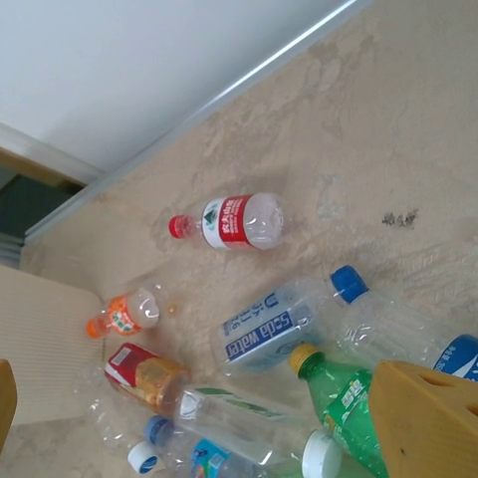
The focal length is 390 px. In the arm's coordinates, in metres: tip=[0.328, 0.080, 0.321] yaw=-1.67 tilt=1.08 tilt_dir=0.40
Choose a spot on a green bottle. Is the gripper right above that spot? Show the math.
Green bottle: pixel (338, 385)
Spot straight below the gripper: (458, 401)
Error right in the image ~ -0.074 m
Error up in the image ~ 0.012 m
Image right, in the arm's axes = (cos(yaw), sin(yaw)) = (cos(-1.67), sin(-1.67)) = (-0.099, -0.995)
Image up, in the arm's axes = (-sin(yaw), cos(yaw)) = (0.995, -0.099)
Move = error right * image right + error up * image up = -0.074 * (-0.099, -0.995) + 0.012 * (0.995, -0.099) = (0.019, 0.072) m
New position = tip + move = (0.328, 0.080) + (0.019, 0.072) = (0.347, 0.152) m
Length of the move = sqrt(0.019**2 + 0.072**2) = 0.074 m
Lined up (within 0.02 m)? 0.074 >= 0.02, so no
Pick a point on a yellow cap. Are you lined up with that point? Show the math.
Yellow cap: pixel (305, 351)
Spot straight below the gripper: (458, 401)
Error right in the image ~ -0.105 m
Error up in the image ~ 0.044 m
Image right, in the arm's axes = (cos(yaw), sin(yaw)) = (cos(-1.67), sin(-1.67)) = (-0.099, -0.995)
Image up, in the arm's axes = (-sin(yaw), cos(yaw)) = (0.995, -0.099)
Move = error right * image right + error up * image up = -0.105 * (-0.099, -0.995) + 0.044 * (0.995, -0.099) = (0.054, 0.100) m
New position = tip + move = (0.328, 0.080) + (0.054, 0.100) = (0.382, 0.180) m
Length of the move = sqrt(0.054**2 + 0.100**2) = 0.114 m
Lined up (within 0.02 m)? 0.114 >= 0.02, so no
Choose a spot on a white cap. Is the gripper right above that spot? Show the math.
White cap: pixel (323, 453)
Spot straight below the gripper: (458, 401)
Error right in the image ~ -0.093 m
Error up in the image ~ -0.038 m
Image right, in the arm's axes = (cos(yaw), sin(yaw)) = (cos(-1.67), sin(-1.67)) = (-0.099, -0.995)
Image up, in the arm's axes = (-sin(yaw), cos(yaw)) = (0.995, -0.099)
Move = error right * image right + error up * image up = -0.093 * (-0.099, -0.995) + (-0.038) * (0.995, -0.099) = (-0.029, 0.096) m
New position = tip + move = (0.328, 0.080) + (-0.029, 0.096) = (0.299, 0.176) m
Length of the move = sqrt((-0.029)**2 + 0.096**2) = 0.100 m
Lined up (within 0.02 m)? 0.100 >= 0.02, so no
